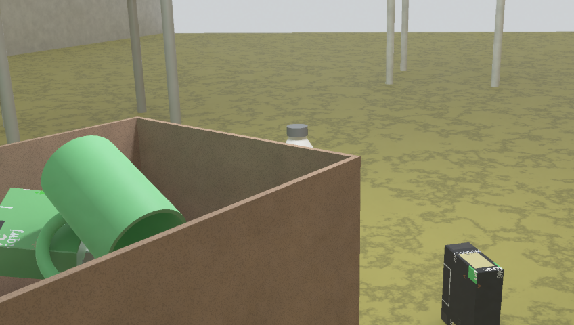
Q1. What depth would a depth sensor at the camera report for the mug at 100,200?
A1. Roughly 16.5 inches.

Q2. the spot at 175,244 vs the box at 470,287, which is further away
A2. The box at 470,287.

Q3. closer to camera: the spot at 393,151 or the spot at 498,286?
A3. The spot at 498,286.

